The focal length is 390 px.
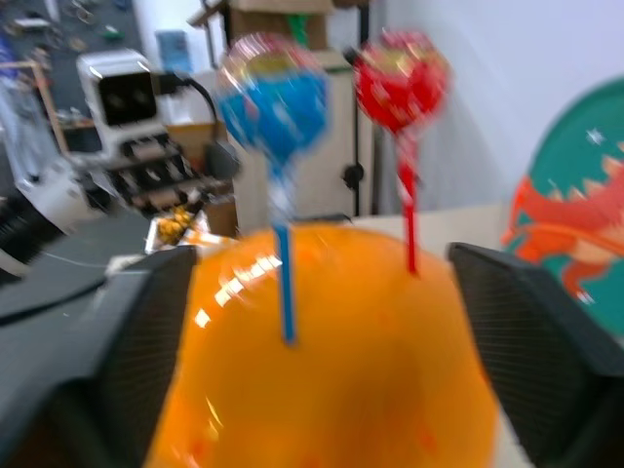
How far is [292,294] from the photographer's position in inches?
5.18

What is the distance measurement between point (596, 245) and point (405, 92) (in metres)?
0.45

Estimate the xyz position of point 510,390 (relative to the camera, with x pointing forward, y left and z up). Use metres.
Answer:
(0.077, -0.041, -0.032)

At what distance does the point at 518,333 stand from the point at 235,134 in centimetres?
9.0

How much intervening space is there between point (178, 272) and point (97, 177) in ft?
0.77

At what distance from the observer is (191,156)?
1.001 feet

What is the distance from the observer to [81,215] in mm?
349

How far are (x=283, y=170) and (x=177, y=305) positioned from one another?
51mm

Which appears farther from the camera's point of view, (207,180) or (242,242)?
(207,180)

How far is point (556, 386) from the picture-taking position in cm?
6.7

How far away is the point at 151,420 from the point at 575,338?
77 millimetres

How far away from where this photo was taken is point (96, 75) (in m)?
0.26

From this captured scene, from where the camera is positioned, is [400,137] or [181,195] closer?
[400,137]

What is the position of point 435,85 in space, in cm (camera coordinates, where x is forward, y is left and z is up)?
(13.3, -4.4, 5.0)

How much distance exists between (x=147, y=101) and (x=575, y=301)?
0.30 m

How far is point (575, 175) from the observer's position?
0.48m

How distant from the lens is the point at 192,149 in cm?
30.7

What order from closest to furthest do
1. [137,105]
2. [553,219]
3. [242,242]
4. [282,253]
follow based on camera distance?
[282,253], [242,242], [137,105], [553,219]

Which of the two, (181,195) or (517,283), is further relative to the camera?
(181,195)

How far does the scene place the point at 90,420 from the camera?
0.197ft

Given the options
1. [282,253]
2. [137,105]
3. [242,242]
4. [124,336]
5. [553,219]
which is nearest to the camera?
[124,336]

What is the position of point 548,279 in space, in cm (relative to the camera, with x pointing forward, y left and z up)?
(7.5, -4.7, -1.0)

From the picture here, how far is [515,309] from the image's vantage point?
0.08 m
